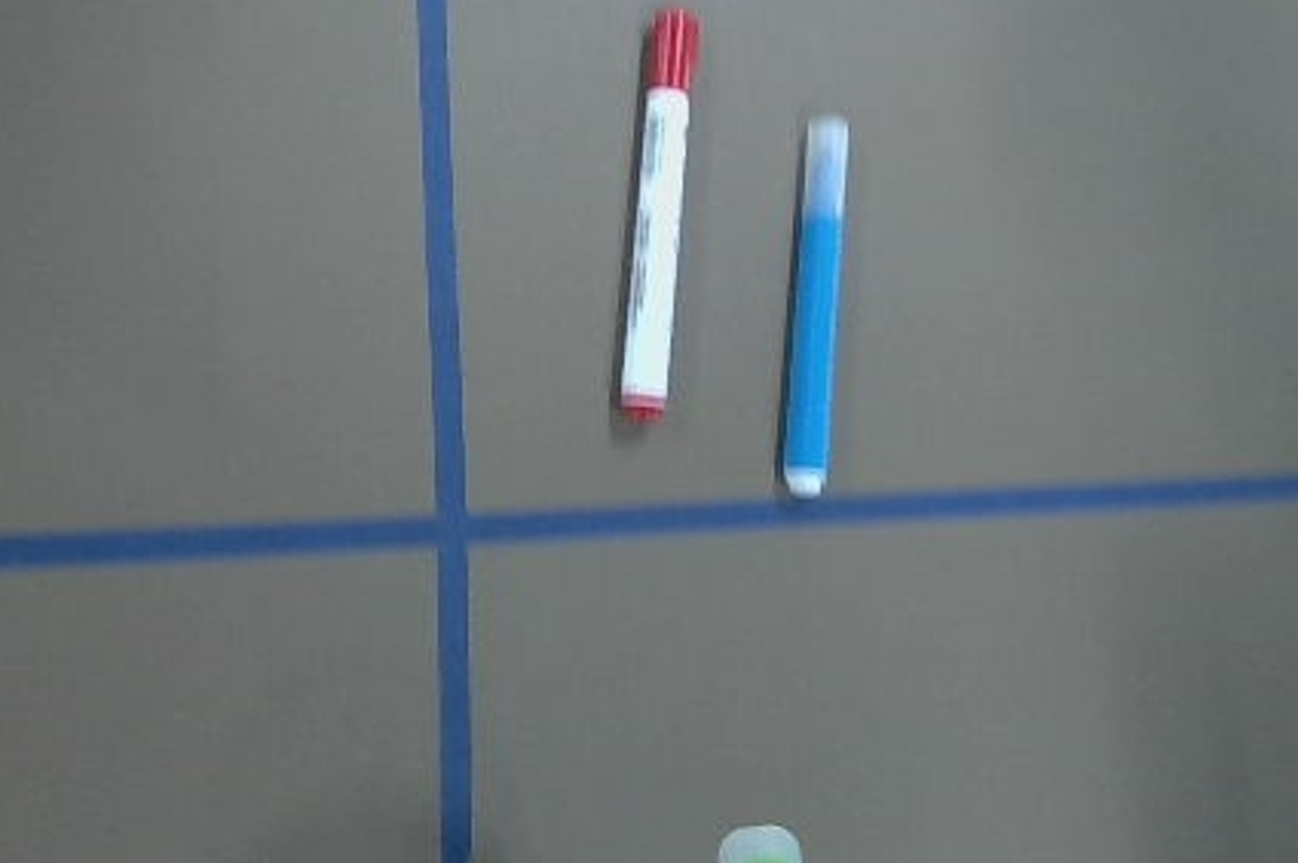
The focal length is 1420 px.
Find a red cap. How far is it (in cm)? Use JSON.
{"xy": [675, 38], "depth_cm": 51.4}
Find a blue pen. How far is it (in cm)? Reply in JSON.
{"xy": [825, 185], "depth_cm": 52.3}
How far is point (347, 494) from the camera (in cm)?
45.9
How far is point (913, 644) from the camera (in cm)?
51.3
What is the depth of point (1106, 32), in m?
0.589
